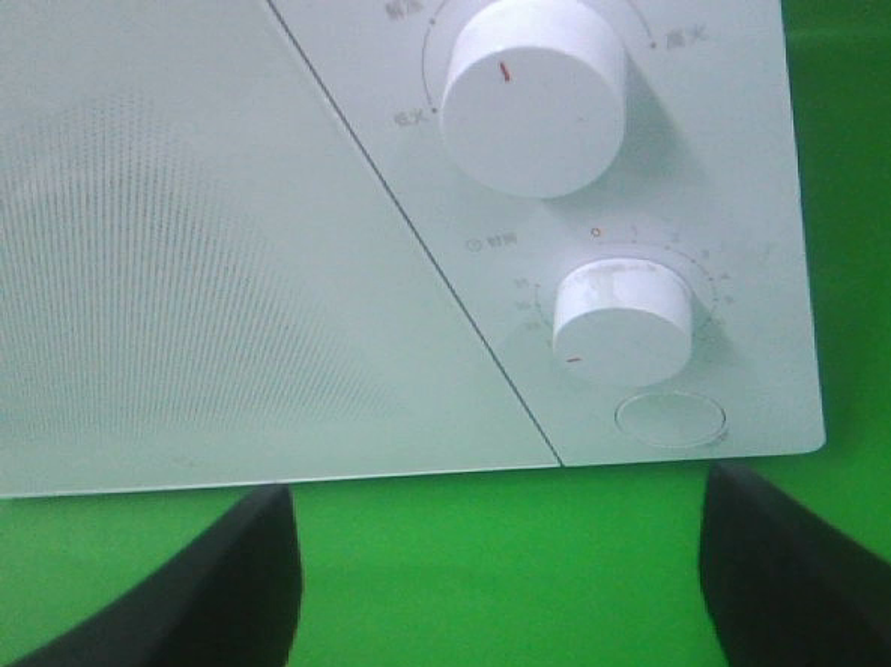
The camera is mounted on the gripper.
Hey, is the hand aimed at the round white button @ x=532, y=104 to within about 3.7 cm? nope
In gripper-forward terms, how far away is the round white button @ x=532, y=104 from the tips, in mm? 47
